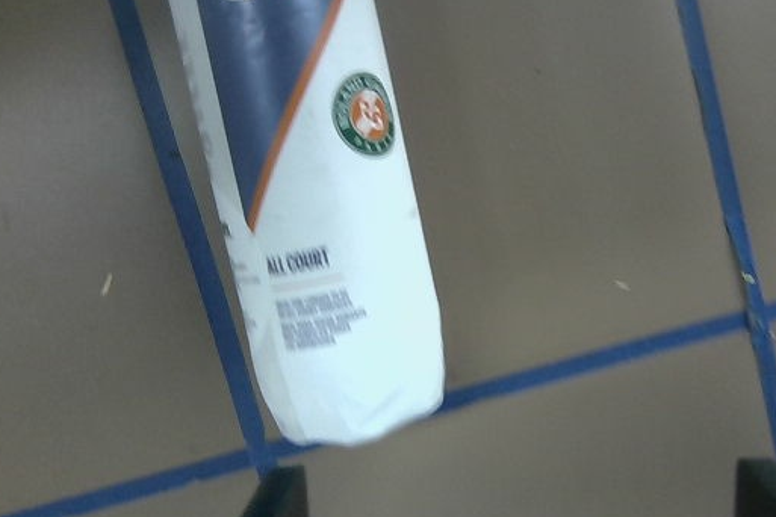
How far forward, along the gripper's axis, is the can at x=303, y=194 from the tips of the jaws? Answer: roughly 81 mm
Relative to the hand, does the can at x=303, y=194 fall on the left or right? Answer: left
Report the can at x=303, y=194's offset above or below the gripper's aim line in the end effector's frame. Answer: up: 60 mm
